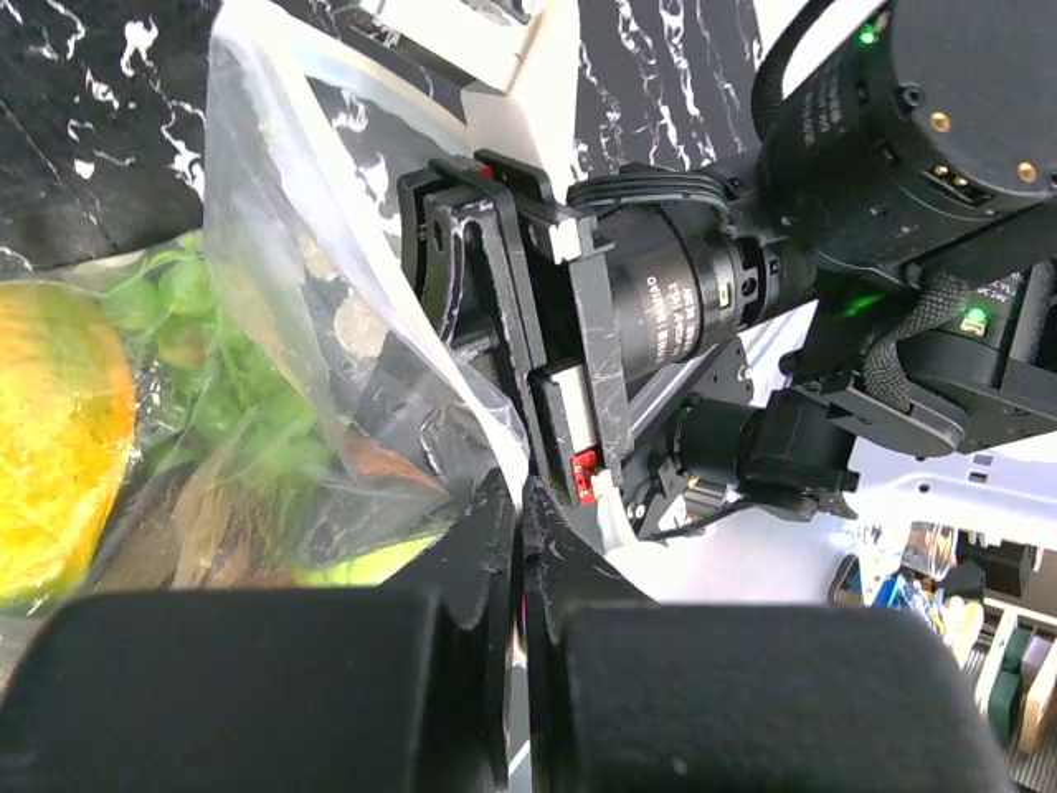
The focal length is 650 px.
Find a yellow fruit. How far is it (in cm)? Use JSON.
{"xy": [68, 387], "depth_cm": 21.6}
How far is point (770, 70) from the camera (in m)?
0.199
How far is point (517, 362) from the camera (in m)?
0.168
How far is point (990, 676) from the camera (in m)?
3.403
